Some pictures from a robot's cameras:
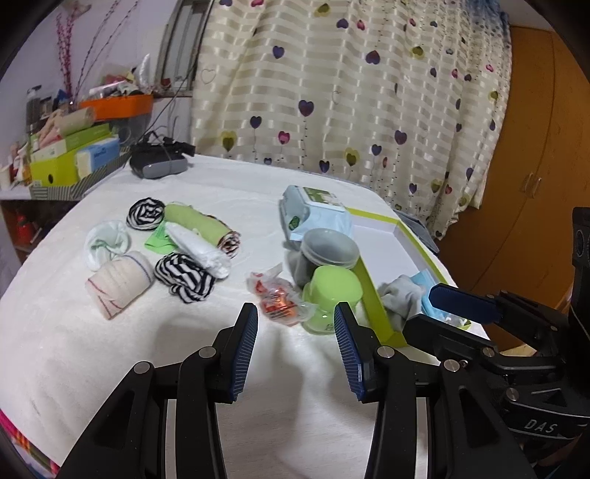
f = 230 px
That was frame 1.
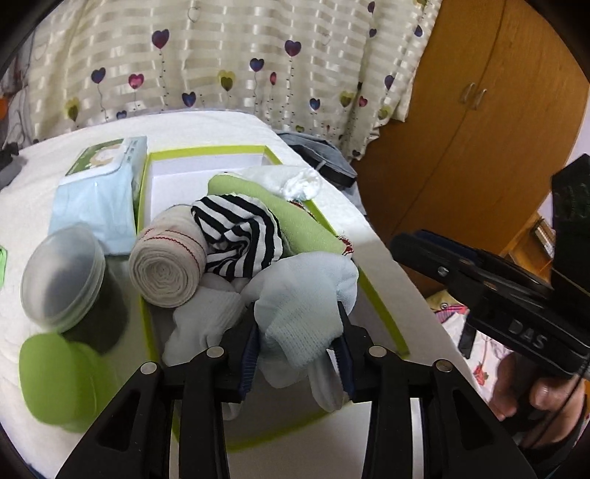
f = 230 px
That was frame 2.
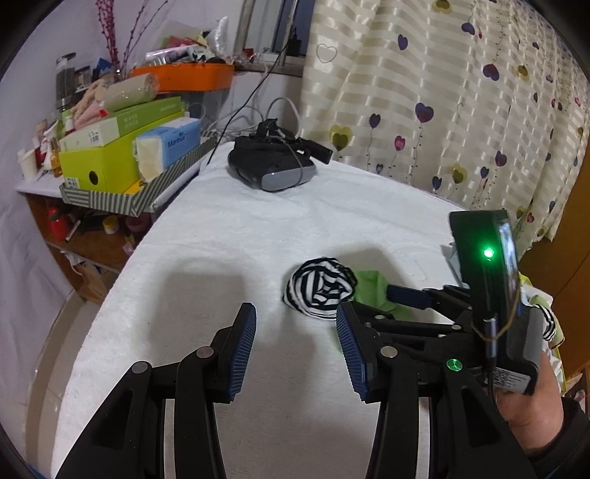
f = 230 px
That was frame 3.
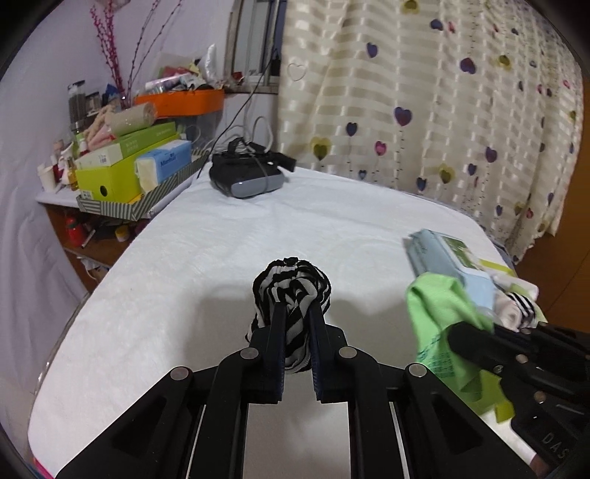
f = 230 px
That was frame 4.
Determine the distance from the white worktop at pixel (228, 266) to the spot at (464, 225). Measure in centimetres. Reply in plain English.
Taking depth into account, the white worktop at pixel (228, 266) and the spot at (464, 225) are 57.6 cm apart.
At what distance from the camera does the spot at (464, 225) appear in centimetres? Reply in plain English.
From the lens, the spot at (464, 225) is about 47.7 cm away.
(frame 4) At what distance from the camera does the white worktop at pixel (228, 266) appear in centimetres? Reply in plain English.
Measured from the camera, the white worktop at pixel (228, 266) is 28.0 cm away.
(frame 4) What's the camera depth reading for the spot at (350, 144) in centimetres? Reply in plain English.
Measured from the camera, the spot at (350, 144) is 62.7 cm away.
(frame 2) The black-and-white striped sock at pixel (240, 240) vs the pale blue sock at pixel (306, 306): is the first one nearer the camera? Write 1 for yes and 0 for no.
0
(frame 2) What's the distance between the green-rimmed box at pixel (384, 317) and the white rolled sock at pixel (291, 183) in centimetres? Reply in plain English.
The direct distance between the green-rimmed box at pixel (384, 317) and the white rolled sock at pixel (291, 183) works out to 13.5 cm.
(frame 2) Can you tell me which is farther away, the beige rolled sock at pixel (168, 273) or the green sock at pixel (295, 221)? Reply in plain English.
Between the beige rolled sock at pixel (168, 273) and the green sock at pixel (295, 221), the one lying at greater depth is the green sock.
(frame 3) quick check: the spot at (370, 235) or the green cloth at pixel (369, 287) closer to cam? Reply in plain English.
Checking the spot at (370, 235) against the green cloth at pixel (369, 287), the one with less depth is the green cloth at pixel (369, 287).
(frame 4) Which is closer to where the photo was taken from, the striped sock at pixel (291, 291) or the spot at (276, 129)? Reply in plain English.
The nearer to the camera, of the striped sock at pixel (291, 291) and the spot at (276, 129), is the striped sock at pixel (291, 291).
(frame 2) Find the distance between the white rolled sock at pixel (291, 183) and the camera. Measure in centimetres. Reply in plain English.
The scene depth at the white rolled sock at pixel (291, 183) is 19.6 cm.
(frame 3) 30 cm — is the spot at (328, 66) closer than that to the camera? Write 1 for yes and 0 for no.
0
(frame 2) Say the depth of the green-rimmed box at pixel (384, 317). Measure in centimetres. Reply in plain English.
In camera coordinates, the green-rimmed box at pixel (384, 317) has a depth of 15.1 cm.
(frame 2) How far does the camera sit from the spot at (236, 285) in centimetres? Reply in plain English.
In camera coordinates, the spot at (236, 285) has a depth of 12.1 cm.
